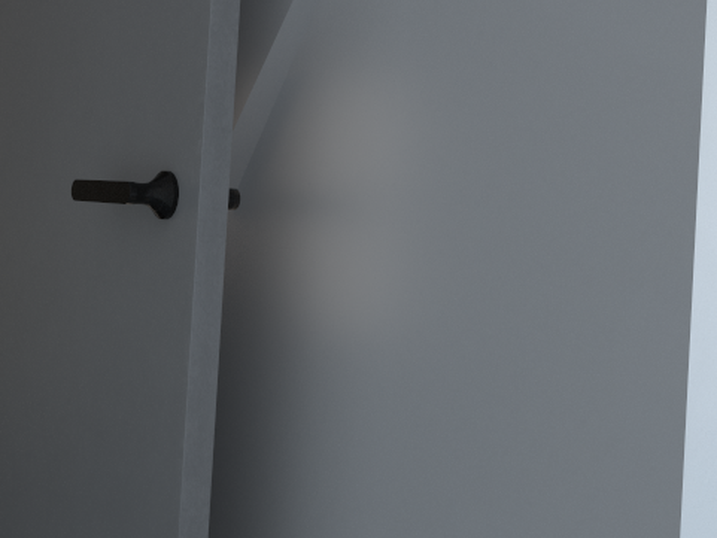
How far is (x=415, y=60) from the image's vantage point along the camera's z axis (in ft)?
4.93

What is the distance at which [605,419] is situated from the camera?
1257 millimetres

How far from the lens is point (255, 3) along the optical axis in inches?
67.0

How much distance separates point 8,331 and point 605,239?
1.08 m

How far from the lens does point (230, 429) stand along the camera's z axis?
5.97ft

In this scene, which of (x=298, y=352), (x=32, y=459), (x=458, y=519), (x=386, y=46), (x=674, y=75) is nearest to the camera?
(x=674, y=75)

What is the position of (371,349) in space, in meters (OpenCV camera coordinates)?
(0.02, 0.09, 1.56)

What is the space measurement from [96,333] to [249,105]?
37 centimetres

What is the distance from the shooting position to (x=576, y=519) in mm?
1286

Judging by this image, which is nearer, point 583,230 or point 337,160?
point 583,230

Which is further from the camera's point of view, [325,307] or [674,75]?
[325,307]

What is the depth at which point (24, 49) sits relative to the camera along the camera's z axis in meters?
1.99

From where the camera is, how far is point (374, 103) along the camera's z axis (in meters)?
1.56

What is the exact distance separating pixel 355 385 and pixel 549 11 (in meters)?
0.52

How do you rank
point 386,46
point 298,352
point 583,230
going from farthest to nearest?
point 298,352 > point 386,46 > point 583,230

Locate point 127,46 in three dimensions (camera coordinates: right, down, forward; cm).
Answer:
(-30, -29, 171)

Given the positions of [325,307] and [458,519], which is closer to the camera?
[458,519]

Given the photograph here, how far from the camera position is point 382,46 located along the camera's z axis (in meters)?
1.55

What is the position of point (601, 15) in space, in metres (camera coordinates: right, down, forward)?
(0.24, -0.25, 1.27)

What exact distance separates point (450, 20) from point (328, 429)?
53 centimetres

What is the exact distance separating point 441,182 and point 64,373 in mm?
671

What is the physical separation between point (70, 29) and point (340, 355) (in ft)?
2.11

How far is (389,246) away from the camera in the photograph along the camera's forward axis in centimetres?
153
